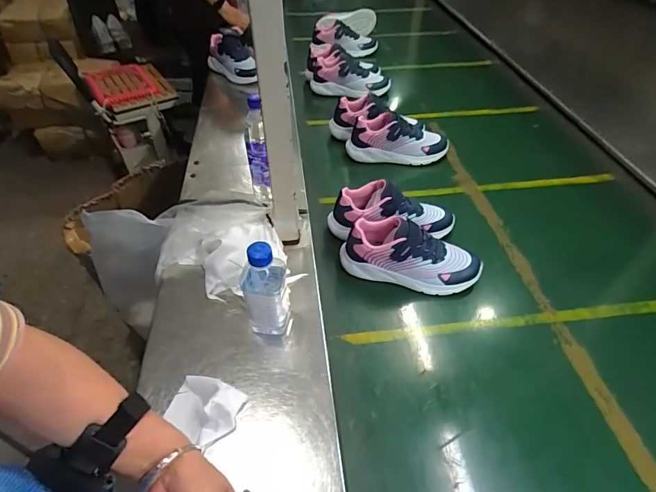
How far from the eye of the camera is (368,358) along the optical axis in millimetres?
599

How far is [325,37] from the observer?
52.21 inches

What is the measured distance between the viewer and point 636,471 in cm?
49.2

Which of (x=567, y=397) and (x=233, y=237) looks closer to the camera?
(x=567, y=397)

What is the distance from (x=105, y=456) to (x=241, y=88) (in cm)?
104.5

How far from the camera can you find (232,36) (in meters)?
1.122

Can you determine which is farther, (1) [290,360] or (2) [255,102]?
(2) [255,102]

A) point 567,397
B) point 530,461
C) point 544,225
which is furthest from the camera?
point 544,225

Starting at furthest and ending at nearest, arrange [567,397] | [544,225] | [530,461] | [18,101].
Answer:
[18,101] → [544,225] → [567,397] → [530,461]

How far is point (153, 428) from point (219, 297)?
0.304m

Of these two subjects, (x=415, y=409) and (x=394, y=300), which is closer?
(x=415, y=409)

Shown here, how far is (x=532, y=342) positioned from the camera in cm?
61.2

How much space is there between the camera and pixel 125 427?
0.336m

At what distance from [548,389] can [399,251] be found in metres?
0.292

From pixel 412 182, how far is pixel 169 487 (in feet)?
2.670

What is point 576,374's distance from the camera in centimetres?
57.4

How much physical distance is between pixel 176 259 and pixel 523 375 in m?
0.590

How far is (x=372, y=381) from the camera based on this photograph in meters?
0.570

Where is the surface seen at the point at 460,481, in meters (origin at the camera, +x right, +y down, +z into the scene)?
(0.163, 0.290, 0.483)

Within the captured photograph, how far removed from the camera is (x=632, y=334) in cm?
77.8

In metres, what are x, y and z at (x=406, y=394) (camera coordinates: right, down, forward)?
(0.111, 0.211, 0.557)

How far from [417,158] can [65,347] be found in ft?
2.593

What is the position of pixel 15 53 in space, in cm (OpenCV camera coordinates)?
(-138.5, -85.5, 173.8)
